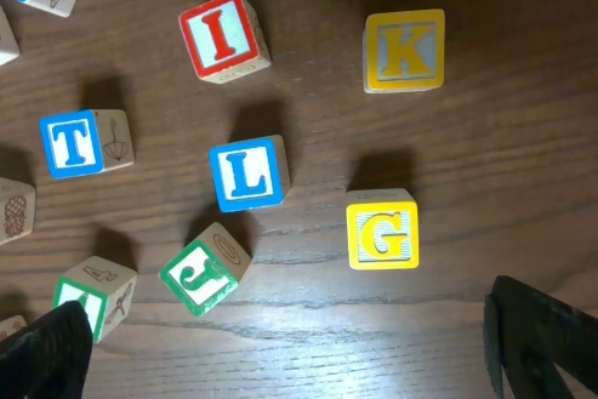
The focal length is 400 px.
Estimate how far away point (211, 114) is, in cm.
20.7
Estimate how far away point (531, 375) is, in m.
0.08
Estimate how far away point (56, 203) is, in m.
0.23
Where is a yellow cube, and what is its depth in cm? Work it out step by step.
Location: (382, 212)
Opposite edges: (381, 189), (383, 268)
Apparent size = sqrt((383 - 381)^2 + (268 - 189)^2) = 79 px
Actual size: about 3.6 cm
Distance from the camera = focal length * actual size / apparent size = 400 * 3.6 / 79 = 18.2 cm
